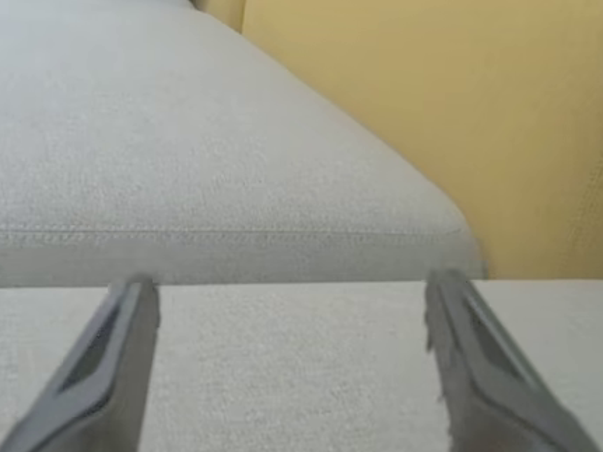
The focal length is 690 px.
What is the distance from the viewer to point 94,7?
120.0 cm

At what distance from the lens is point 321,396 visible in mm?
318

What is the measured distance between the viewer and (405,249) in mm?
651

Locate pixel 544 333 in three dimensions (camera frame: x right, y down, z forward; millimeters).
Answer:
(149, 66, 420)

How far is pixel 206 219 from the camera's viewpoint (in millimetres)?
577

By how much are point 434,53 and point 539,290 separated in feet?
1.470

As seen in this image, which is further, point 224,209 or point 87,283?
point 224,209

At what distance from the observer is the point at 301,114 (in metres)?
0.864

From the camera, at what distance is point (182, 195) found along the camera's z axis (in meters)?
0.587

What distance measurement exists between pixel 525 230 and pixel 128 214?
404 mm

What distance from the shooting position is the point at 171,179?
598 millimetres

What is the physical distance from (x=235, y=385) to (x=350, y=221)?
0.335 meters

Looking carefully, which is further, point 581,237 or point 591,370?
point 581,237

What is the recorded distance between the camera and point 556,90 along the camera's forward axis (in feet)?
2.217

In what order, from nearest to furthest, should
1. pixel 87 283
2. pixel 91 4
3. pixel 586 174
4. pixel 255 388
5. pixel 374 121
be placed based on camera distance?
pixel 255 388, pixel 87 283, pixel 586 174, pixel 374 121, pixel 91 4

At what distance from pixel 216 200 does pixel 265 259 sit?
67 millimetres

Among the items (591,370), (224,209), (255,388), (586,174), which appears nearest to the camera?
(255,388)

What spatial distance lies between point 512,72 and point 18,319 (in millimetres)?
574

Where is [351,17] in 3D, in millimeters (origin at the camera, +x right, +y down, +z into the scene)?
(79, -324, 1071)

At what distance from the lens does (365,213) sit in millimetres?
647

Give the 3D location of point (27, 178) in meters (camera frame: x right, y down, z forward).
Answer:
(-0.221, -0.038, 0.549)

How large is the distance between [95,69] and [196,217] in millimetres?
344

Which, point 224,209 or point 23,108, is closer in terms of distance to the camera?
point 224,209
